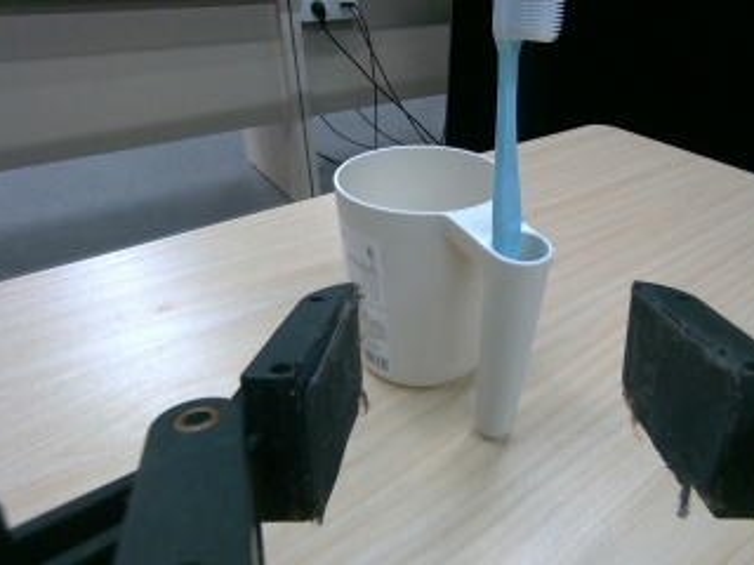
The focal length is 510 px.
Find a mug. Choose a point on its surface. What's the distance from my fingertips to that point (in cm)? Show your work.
Where the fingertips would meet: at (498, 316), depth ~ 11.4 cm
Mug: at (448, 295), depth ~ 21.6 cm
Forward = object depth - fingertip depth = 21.6 - 11.4 = 10.2 cm
Right of the fingertips ~ -1.2 cm
Down from the fingertips ~ -0.2 cm
Straight-line distance = sqrt(forward**2 + right**2 + down**2) = sqrt(10.2**2 + (-1.2)**2 + (-0.2)**2) = 10.3 cm
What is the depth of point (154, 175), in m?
1.996
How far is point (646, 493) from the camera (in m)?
0.211
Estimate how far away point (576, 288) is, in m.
0.330
